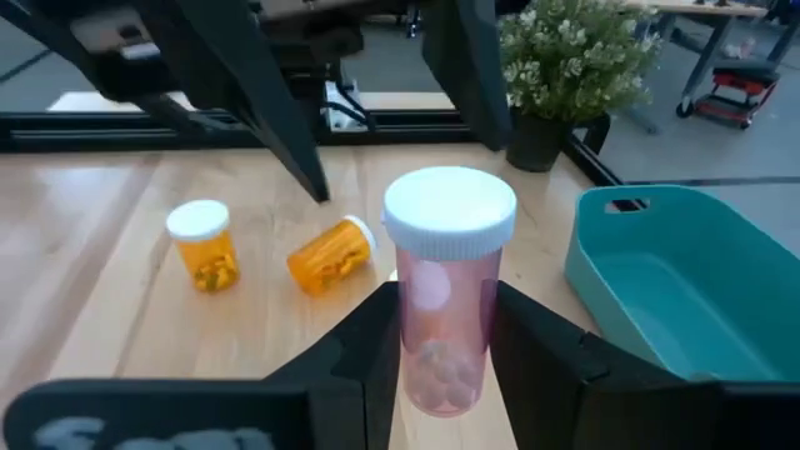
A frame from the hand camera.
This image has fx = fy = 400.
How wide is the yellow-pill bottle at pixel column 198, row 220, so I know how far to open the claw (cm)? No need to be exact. 4
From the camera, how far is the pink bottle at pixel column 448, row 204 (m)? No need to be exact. 0.08
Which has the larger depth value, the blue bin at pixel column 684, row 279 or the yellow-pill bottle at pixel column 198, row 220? blue bin
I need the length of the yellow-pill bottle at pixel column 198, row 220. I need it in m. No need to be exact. 0.08
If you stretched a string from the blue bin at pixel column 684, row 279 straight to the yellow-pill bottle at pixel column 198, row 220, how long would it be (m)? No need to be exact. 0.43
